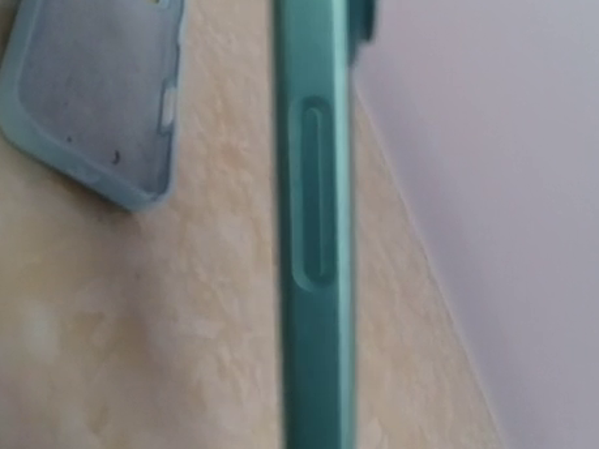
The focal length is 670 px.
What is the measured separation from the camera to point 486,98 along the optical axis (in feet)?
1.67

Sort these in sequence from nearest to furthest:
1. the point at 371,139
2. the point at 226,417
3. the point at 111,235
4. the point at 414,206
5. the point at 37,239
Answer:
1. the point at 37,239
2. the point at 111,235
3. the point at 226,417
4. the point at 371,139
5. the point at 414,206

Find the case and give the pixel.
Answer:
(93,77)

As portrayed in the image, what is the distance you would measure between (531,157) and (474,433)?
0.729 feet

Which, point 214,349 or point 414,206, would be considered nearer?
point 214,349

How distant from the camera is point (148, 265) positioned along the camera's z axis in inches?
9.45

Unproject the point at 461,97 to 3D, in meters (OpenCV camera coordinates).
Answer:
(0.128, -0.101, 0.515)

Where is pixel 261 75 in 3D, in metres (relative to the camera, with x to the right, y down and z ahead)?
(-0.022, -0.085, 0.372)

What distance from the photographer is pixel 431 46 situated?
511 mm

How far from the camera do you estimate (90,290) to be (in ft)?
0.69

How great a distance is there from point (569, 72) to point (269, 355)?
13.33 inches

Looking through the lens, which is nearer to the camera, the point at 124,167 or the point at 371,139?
the point at 124,167

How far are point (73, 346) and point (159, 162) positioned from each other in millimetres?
88

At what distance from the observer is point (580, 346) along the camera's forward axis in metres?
0.54

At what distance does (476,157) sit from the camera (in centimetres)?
52.6

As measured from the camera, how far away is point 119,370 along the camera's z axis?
0.21 meters

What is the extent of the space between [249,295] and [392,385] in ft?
0.47

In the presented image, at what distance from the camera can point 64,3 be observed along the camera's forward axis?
241 millimetres

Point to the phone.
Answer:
(313,234)
